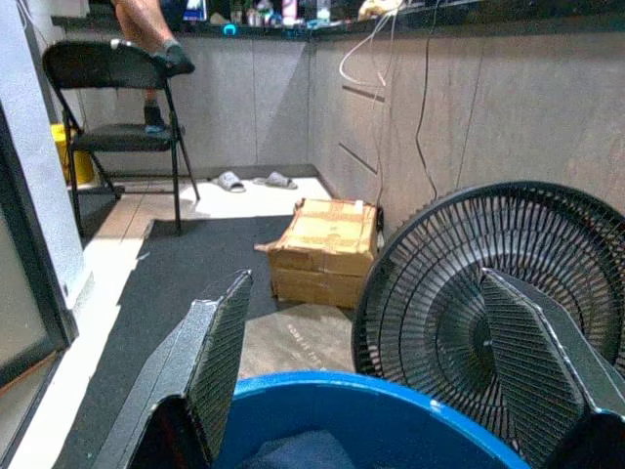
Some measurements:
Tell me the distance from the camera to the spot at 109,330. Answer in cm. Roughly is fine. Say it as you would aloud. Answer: one hundred nine centimetres
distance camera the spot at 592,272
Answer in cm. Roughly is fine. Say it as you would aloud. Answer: forty-one centimetres
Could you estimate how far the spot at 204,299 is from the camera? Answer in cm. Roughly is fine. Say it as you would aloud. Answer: nine centimetres
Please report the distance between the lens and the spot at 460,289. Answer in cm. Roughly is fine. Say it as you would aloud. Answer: forty-two centimetres
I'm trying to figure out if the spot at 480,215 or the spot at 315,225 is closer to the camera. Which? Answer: the spot at 480,215
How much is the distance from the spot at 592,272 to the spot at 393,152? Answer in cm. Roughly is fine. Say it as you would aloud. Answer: ninety centimetres
